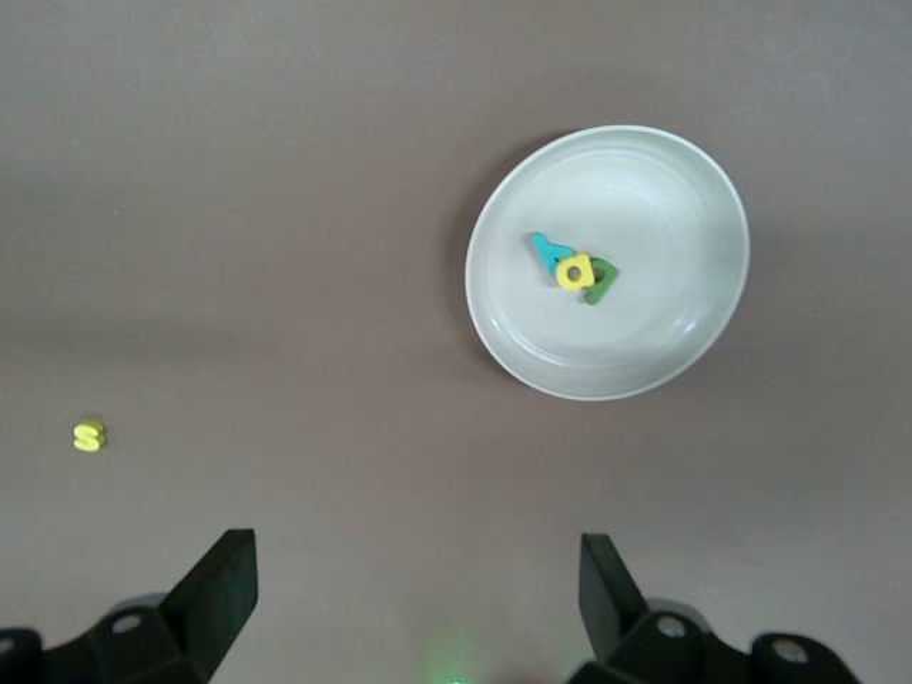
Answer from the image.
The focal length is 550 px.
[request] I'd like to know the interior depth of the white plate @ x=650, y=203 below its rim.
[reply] 2.1 cm.
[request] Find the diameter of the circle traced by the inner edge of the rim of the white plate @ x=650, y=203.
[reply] 18.9 cm.
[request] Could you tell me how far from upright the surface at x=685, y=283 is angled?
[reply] 75 deg.
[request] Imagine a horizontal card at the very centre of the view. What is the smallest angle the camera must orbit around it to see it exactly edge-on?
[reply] 66 deg.
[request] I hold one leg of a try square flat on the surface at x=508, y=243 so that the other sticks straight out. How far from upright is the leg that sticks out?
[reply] 10 deg.
